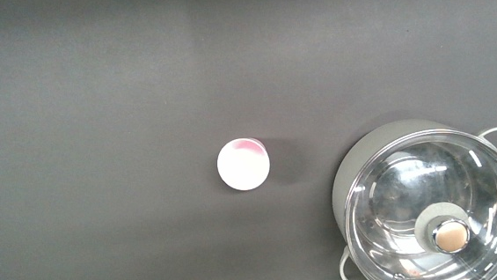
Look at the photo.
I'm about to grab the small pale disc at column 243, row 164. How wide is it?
About 82 mm.
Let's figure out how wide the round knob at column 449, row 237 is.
About 40 mm.
